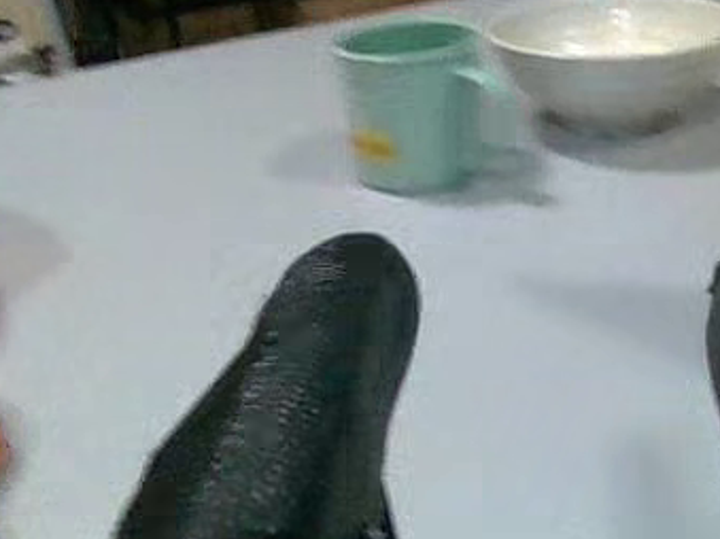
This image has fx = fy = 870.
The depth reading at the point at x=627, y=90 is 45.7 cm.
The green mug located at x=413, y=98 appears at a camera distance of 43.7 cm.
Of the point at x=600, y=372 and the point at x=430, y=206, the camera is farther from the point at x=430, y=206.
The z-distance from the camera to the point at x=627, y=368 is 30.7 cm.
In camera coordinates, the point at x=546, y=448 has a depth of 28.1 cm.
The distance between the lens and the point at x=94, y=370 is 36.2 cm.
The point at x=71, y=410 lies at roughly 34.0 cm from the camera.
